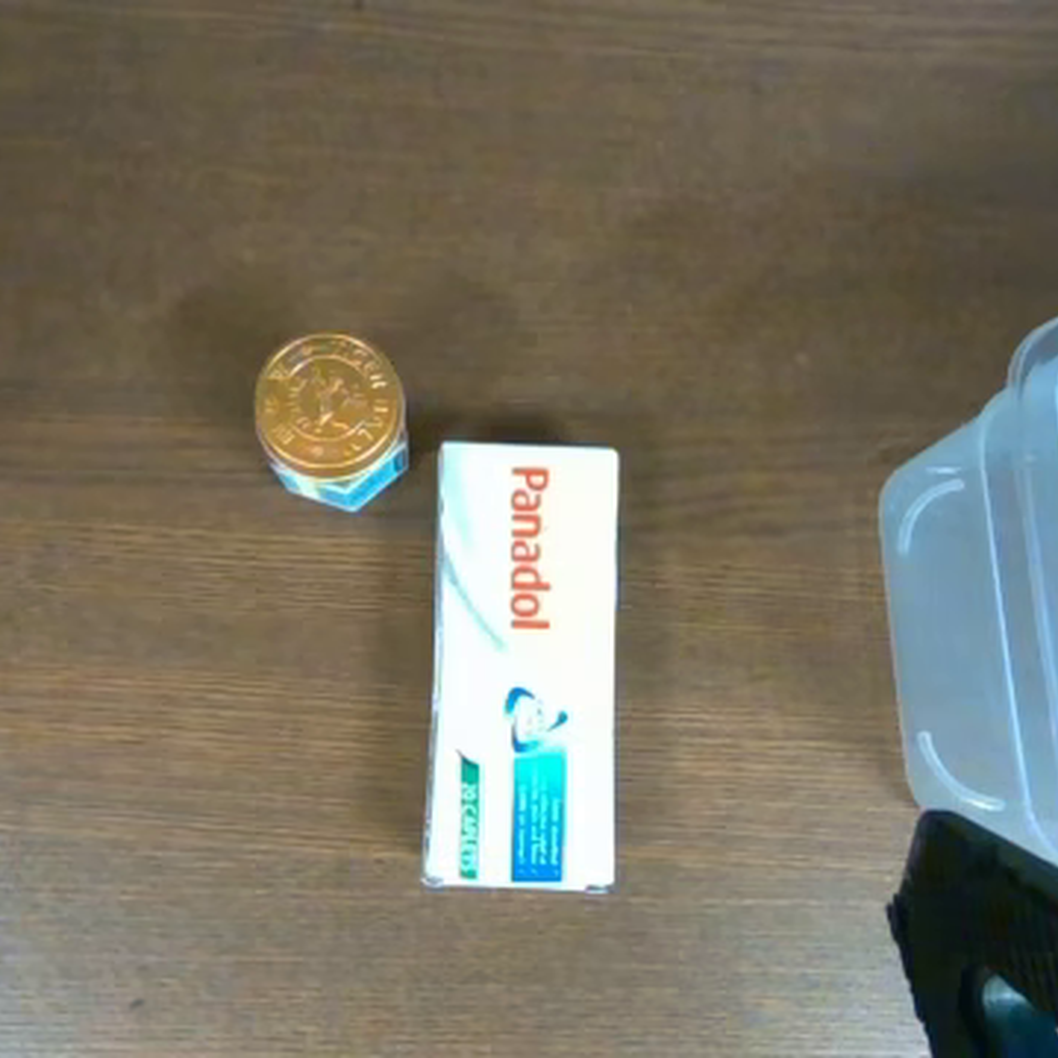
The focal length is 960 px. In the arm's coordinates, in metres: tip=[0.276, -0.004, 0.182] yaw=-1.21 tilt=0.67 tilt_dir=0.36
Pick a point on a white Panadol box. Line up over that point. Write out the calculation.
White Panadol box: pixel (518, 821)
Where the gripper would land: (441, 789)
Offset right in the image: about 0.021 m
Offset up in the image: about -0.008 m
Image right, in the arm's axes = (cos(yaw), sin(yaw)) = (cos(-1.21), sin(-1.21)) = (0.353, -0.936)
Image up, in the arm's axes = (-sin(yaw), cos(yaw)) = (0.936, 0.353)
Move = offset right * image right + offset up * image up = 0.021 * (0.353, -0.936) + (-0.008) * (0.936, 0.353) = (0.000, -0.022) m
Goal = tip + move = (0.276, -0.004) + (0.000, -0.022) = (0.276, -0.026) m
Length of the move = sqrt(0.000^2 + (-0.022)^2) = 0.022 m
Lined up to begin with (within 0.02 m)? 0.022 >= 0.02, so no
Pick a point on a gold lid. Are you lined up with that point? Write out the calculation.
Gold lid: pixel (330, 395)
Where the gripper would land: (441, 789)
Offset right in the image: about -0.030 m
Offset up in the image: about 0.101 m
Image right, in the arm's axes = (cos(yaw), sin(yaw)) = (cos(-1.21), sin(-1.21)) = (0.353, -0.936)
Image up, in the arm's axes = (-sin(yaw), cos(yaw)) = (0.936, 0.353)
Move = offset right * image right + offset up * image up = -0.030 * (0.353, -0.936) + 0.101 * (0.936, 0.353) = (0.084, 0.064) m
Goal = tip + move = (0.276, -0.004) + (0.084, 0.064) = (0.360, 0.060) m
Length of the move = sqrt(0.084^2 + 0.064^2) = 0.106 m
Lined up (within 0.02 m)? 0.106 >= 0.02, so no
